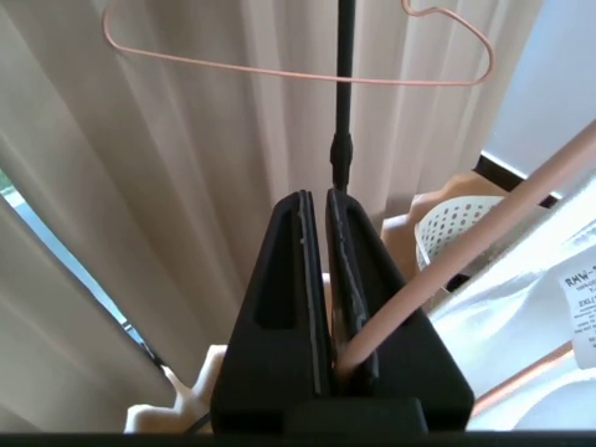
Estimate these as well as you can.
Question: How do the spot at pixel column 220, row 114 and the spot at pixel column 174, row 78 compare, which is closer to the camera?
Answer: The spot at pixel column 174, row 78

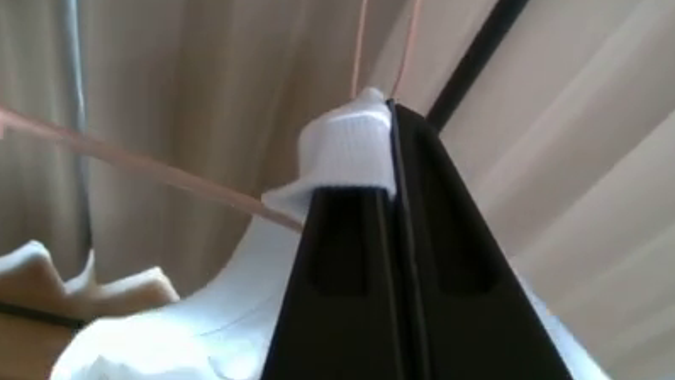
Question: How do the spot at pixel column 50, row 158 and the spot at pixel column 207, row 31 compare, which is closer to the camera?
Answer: The spot at pixel column 207, row 31

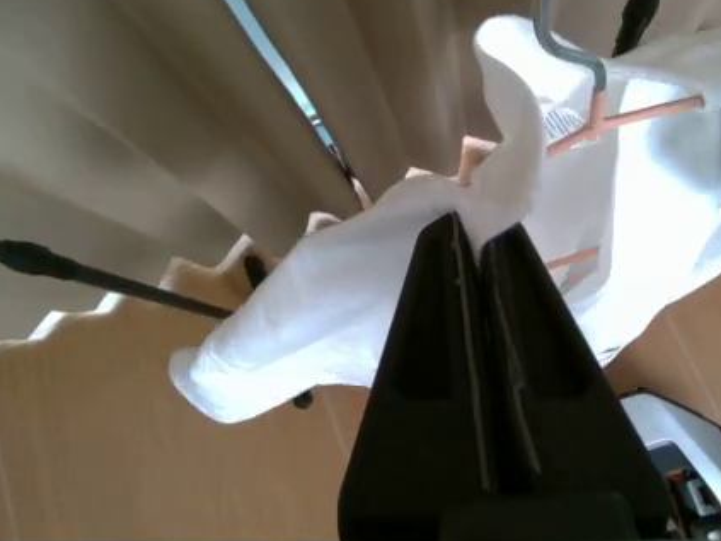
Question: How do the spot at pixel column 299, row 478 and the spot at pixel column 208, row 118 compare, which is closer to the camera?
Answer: The spot at pixel column 208, row 118

